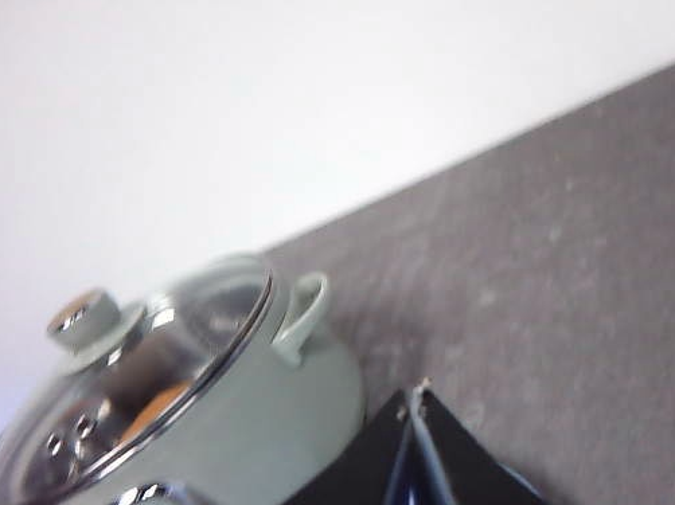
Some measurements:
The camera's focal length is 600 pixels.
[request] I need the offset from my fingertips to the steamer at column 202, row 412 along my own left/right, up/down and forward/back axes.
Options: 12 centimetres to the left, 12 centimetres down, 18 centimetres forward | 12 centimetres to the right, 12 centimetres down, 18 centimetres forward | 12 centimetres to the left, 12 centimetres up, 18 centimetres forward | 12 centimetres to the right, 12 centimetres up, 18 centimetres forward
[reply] 12 centimetres to the left, 12 centimetres down, 18 centimetres forward
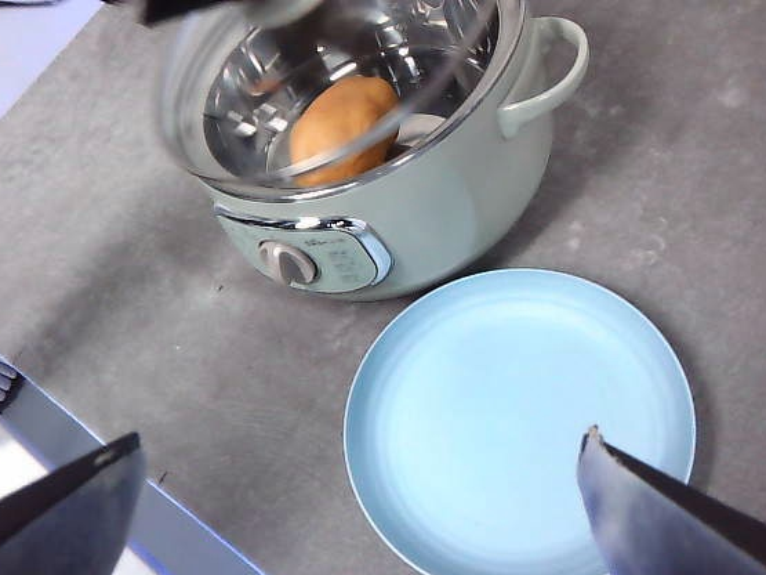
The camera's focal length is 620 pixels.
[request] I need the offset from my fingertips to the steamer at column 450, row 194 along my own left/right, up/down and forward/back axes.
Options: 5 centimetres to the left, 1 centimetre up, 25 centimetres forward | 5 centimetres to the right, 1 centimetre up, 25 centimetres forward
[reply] 5 centimetres to the right, 1 centimetre up, 25 centimetres forward
